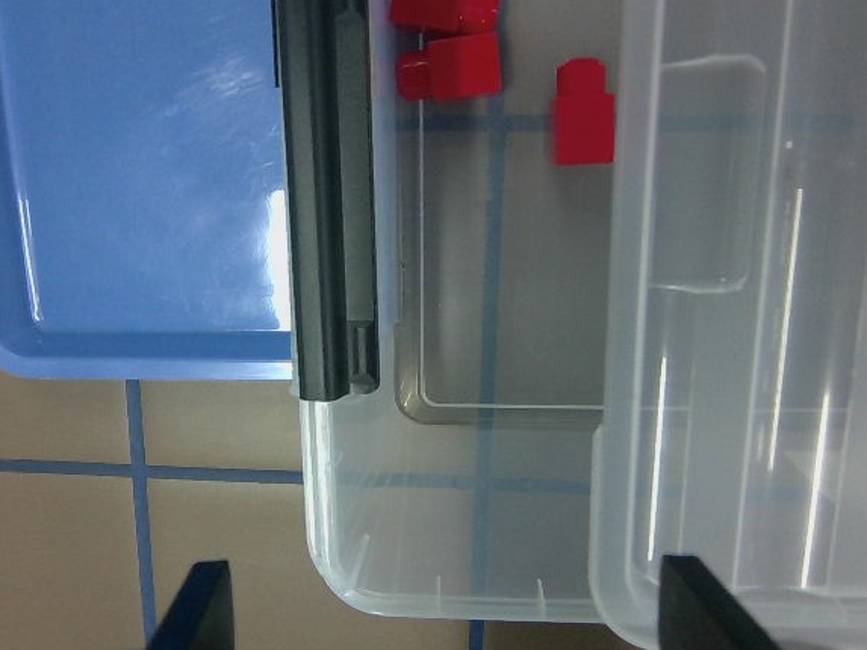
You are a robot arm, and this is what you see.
Input: In the left-right direction, how far is the lid at (112,106) from the fingers (mm)? Format: JSON Positive means right.
Output: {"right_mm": -186}
Input: How far forward along the gripper's axis does the lid at (112,106) sit relative to the gripper's fingertips (mm)? Format: JSON
Output: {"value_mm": 296}
